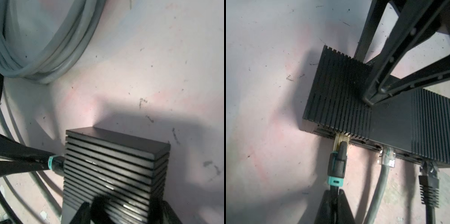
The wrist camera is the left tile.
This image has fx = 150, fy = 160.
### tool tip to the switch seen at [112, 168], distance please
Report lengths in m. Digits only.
0.028

